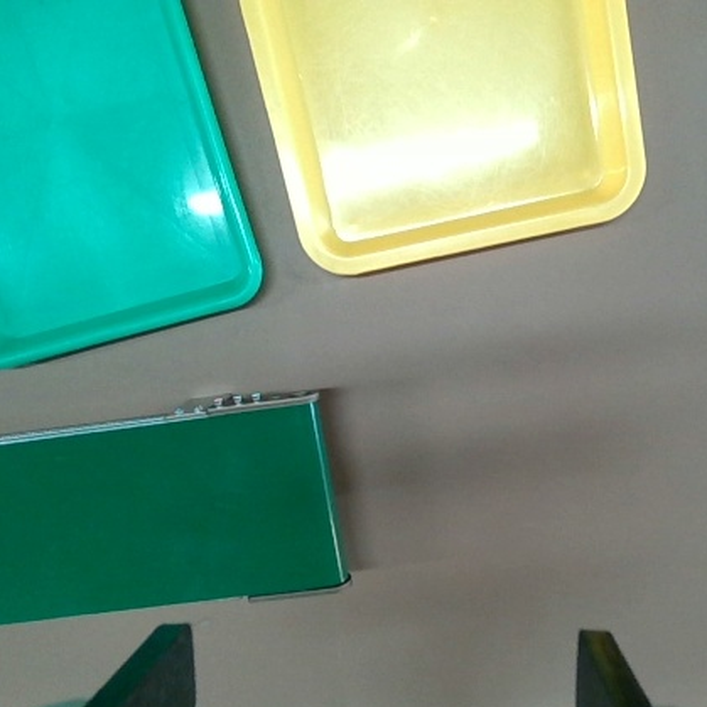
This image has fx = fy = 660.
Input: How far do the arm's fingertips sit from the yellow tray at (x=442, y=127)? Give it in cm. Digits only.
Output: 43.5
